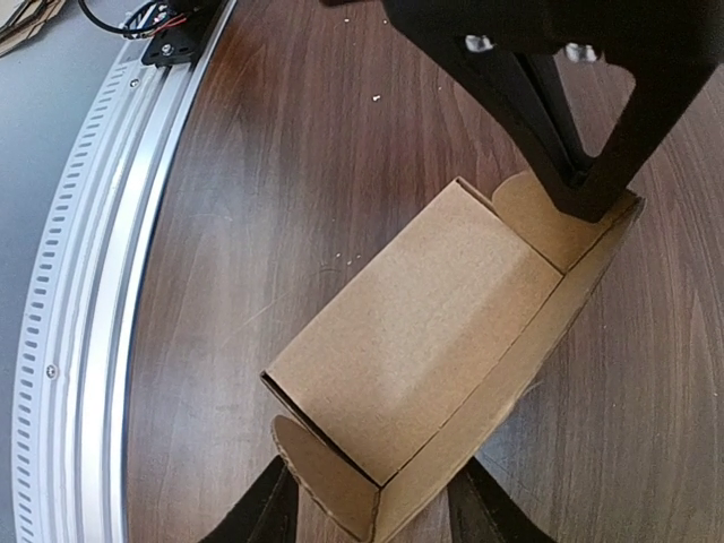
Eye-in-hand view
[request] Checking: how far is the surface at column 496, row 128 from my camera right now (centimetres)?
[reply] ~28.0 cm
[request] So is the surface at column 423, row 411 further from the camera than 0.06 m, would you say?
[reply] yes
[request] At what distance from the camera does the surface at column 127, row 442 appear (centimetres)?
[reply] ~21.2 cm
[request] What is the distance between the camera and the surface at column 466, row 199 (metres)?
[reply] ~0.146 m
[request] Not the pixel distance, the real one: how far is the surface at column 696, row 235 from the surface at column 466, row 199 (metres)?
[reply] ~0.275 m
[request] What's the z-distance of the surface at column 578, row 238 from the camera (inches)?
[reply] ~4.6 in
